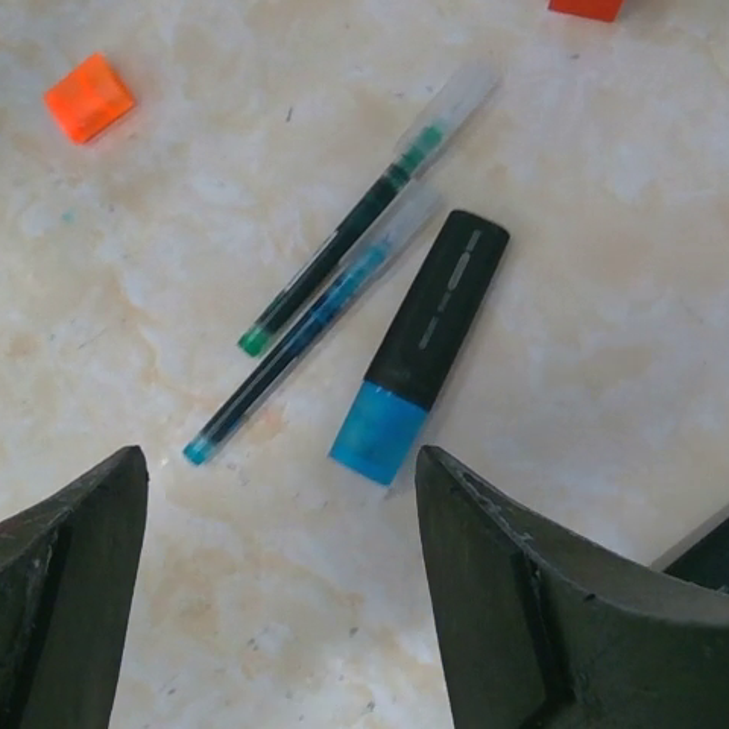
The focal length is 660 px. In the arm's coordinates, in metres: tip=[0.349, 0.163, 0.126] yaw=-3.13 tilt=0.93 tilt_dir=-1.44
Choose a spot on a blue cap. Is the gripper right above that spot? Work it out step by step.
Blue cap: at (386, 418)
Going straight down, the gripper lands at: (331, 436)
Error right in the picture ≈ 0.022 m
Error up in the picture ≈ 0.007 m
Picture right, in the arm's axes = (cos(yaw), sin(yaw)) = (cos(-3.13), sin(-3.13)) = (-1.000, -0.012)
Picture up, in the arm's axes = (-sin(yaw), cos(yaw)) = (0.012, -1.000)
Move = error right × picture right + error up × picture up = 0.022 × (-1.000, -0.012) + 0.007 × (0.012, -1.000) = (-0.022, -0.007) m
Target = tip + move = (0.349, 0.163) + (-0.022, -0.007) = (0.327, 0.156) m
Length of the move = √((-0.022)² + (-0.007)²) = 0.023 m
Lined up (within 0.02 m)? 0.023 ≥ 0.02, so no
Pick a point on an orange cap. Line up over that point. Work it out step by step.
Orange cap: at (91, 99)
Going straight down, the gripper lands at: (331, 436)
Error right in the picture ≈ -0.097 m
Error up in the picture ≈ 0.137 m
Picture right, in the arm's axes = (cos(yaw), sin(yaw)) = (cos(-3.13), sin(-3.13)) = (-1.000, -0.012)
Picture up, in the arm's axes = (-sin(yaw), cos(yaw)) = (0.012, -1.000)
Move = error right × picture right + error up × picture up = -0.097 × (-1.000, -0.012) + 0.137 × (0.012, -1.000) = (0.099, -0.136) m
Target = tip + move = (0.349, 0.163) + (0.099, -0.136) = (0.448, 0.027) m
Length of the move = √(0.099² + (-0.136)²) = 0.168 m
Lined up to begin with (within 0.02 m)? 0.168 ≥ 0.02, so no
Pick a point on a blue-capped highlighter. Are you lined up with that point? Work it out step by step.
Blue-capped highlighter: at (426, 334)
Going straight down, the gripper lands at: (331, 436)
Error right in the picture ≈ 0.036 m
Error up in the picture ≈ 0.038 m
Picture right, in the arm's axes = (cos(yaw), sin(yaw)) = (cos(-3.13), sin(-3.13)) = (-1.000, -0.012)
Picture up, in the arm's axes = (-sin(yaw), cos(yaw)) = (0.012, -1.000)
Move = error right × picture right + error up × picture up = 0.036 × (-1.000, -0.012) + 0.038 × (0.012, -1.000) = (-0.036, -0.038) m
Target = tip + move = (0.349, 0.163) + (-0.036, -0.038) = (0.313, 0.125) m
Length of the move = √((-0.036)² + (-0.038)²) = 0.052 m
Lined up (within 0.02 m)? 0.052 ≥ 0.02, so no
